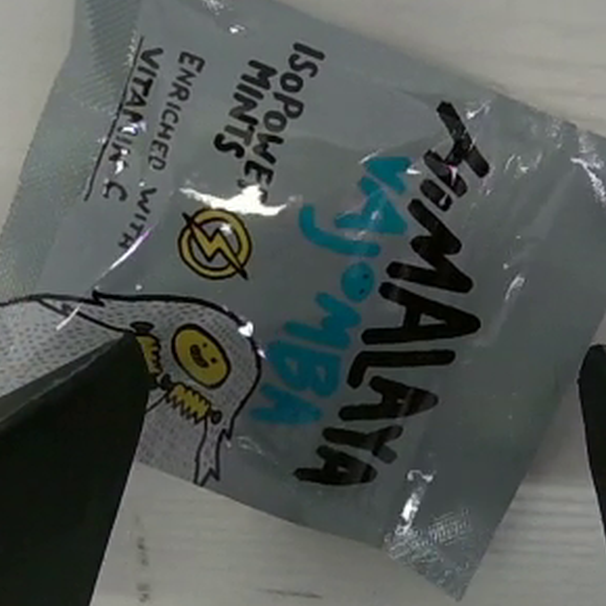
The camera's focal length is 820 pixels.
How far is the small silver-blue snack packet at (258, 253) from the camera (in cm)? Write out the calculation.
Real size ≈ 10.9 cm
Endpoints: (25, 159), (573, 381)
Size in the image = √((573 - 25)² + (381 - 159)²) = 591 px
Depth = focal length · real size / size in the image = 820 · 10.9 / 591 = 15.1 cm
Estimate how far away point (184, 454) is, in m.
0.15
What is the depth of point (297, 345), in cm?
14.8
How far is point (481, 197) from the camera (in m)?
0.14
